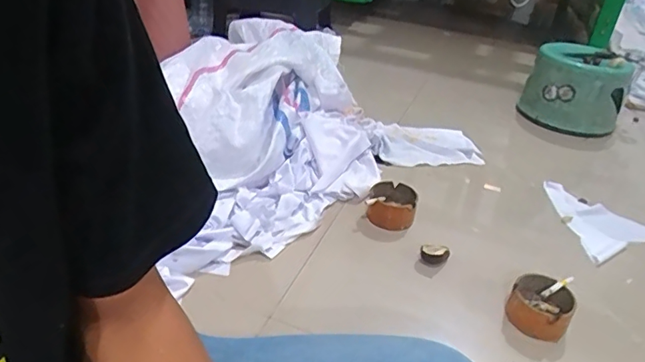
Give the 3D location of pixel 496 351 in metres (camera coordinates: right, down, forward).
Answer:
(0.229, 0.224, 0.662)

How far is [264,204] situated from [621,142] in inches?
41.87

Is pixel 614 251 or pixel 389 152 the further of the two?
pixel 389 152

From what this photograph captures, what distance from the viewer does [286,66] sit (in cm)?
110.5

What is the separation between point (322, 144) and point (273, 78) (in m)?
0.161

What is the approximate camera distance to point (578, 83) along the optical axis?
1300 mm

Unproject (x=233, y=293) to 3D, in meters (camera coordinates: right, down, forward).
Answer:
(-0.127, 0.162, 0.721)

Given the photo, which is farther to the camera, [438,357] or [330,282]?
[330,282]

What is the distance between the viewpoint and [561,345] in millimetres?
686

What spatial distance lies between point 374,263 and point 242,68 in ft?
1.681

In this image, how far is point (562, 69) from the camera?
135.1cm

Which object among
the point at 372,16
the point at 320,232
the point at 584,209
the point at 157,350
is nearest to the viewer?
the point at 157,350

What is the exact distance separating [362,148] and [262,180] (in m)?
0.224

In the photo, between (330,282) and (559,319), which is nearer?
(559,319)

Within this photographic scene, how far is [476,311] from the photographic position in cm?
73.0

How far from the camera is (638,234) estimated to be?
0.922m

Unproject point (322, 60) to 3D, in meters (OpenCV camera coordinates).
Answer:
(-0.001, -0.305, 1.279)

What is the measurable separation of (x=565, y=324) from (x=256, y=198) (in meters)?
0.498

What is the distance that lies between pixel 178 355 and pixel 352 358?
0.184 m

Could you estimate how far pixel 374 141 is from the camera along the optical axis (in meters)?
1.102

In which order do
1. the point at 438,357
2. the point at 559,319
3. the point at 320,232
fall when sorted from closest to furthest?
1. the point at 438,357
2. the point at 559,319
3. the point at 320,232

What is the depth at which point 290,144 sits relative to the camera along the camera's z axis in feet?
3.123

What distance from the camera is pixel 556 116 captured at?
4.337 feet
